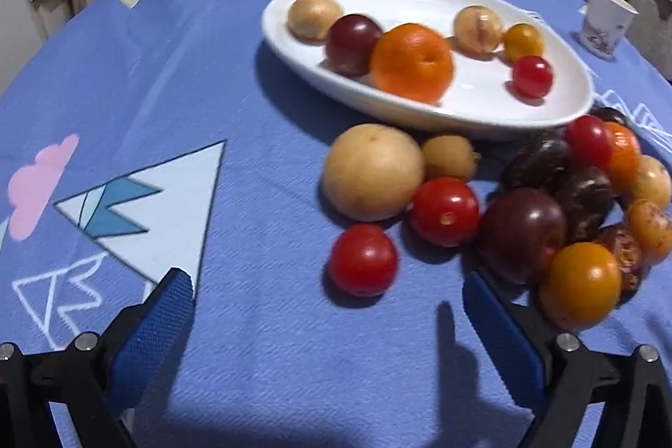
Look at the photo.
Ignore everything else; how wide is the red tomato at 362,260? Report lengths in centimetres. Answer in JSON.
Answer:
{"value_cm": 2.5}
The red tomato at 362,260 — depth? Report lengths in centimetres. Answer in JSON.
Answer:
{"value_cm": 11.3}
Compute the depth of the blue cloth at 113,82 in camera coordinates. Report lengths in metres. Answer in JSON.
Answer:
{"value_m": 0.224}
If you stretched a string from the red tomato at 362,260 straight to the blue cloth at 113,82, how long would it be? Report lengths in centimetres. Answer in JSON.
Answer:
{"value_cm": 24.0}
